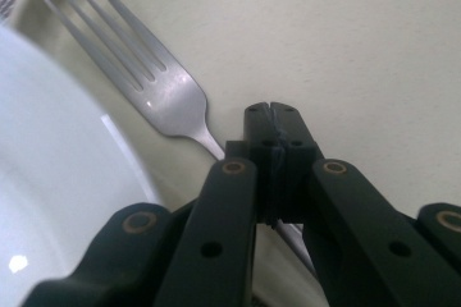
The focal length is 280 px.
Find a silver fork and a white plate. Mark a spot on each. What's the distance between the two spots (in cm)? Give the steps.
Silver fork: at (154, 82), depth ≈ 10.6 cm
White plate: at (62, 175), depth ≈ 7.9 cm
Difference in the image plane ≈ 3.8 cm
Depth difference = 10.6 - 7.9 = 2.7 cm
Straight-line distance = sqrt(difference in the image plane^2 + depth difference^2) = sqrt(3.8^2 + 2.7^2) = 4.7 cm
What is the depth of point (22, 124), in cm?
7.7
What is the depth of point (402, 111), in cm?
11.4
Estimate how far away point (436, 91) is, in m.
0.115
